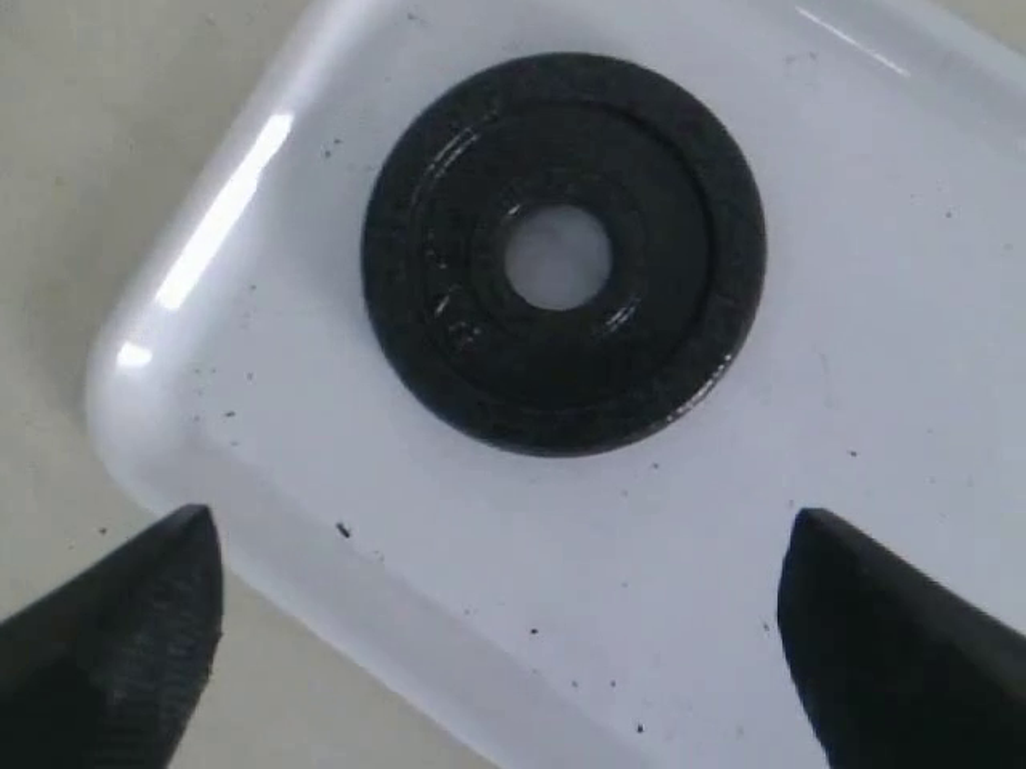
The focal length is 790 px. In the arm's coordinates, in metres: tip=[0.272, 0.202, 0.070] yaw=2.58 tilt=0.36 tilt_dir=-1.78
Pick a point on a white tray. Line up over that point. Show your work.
White tray: pixel (247, 396)
Where the gripper would land: (541, 476)
Offset right in the picture ≈ -0.076 m
Offset up in the picture ≈ 0.017 m
Picture right, in the arm's axes = (cos(yaw), sin(yaw)) = (cos(2.58), sin(2.58)) = (-0.846, 0.533)
Picture up, in the arm's axes = (-sin(yaw), cos(yaw)) = (-0.533, -0.846)
Move = offset right × picture right + offset up × picture up = -0.076 × (-0.846, 0.533) + 0.017 × (-0.533, -0.846) = (0.055, -0.055) m
New position = tip + move = (0.272, 0.202) + (0.055, -0.055) = (0.327, 0.147) m
Distance to move = √(0.055² + (-0.055)²) = 0.078 m
Already lined up (within 0.02 m)? 0.078 ≥ 0.02, so no
